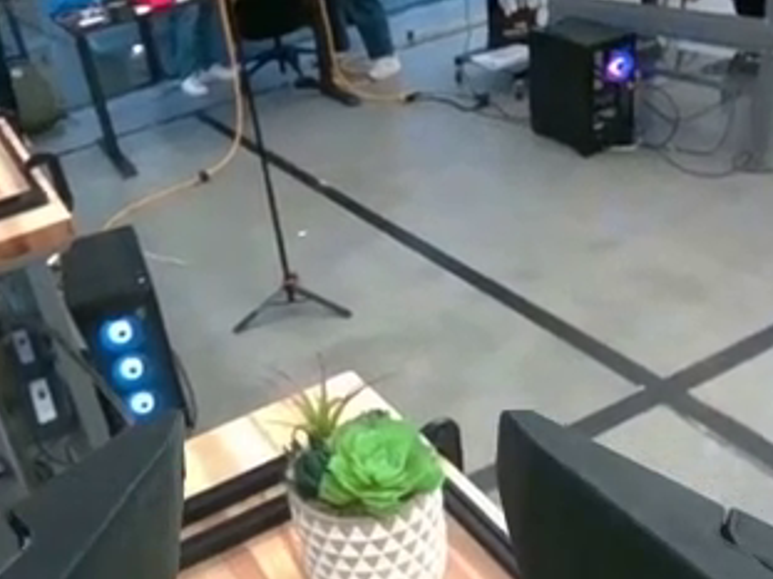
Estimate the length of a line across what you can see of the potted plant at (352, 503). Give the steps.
Real size ≈ 12.3 cm
Endpoints: (292, 503), (441, 503)
Size in the image = 441 - 292 = 149 px
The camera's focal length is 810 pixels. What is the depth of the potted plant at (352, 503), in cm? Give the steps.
Distance from the camera = focal length · real size / size in the image = 810 · 12.3 / 149 = 66.9 cm
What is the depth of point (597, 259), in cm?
286.9
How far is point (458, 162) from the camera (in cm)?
383.1
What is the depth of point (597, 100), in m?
3.486
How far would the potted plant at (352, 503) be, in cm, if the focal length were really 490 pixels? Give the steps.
Distance from the camera = focal length · real size / size in the image = 490 · 12.3 / 149 = 40.4 cm
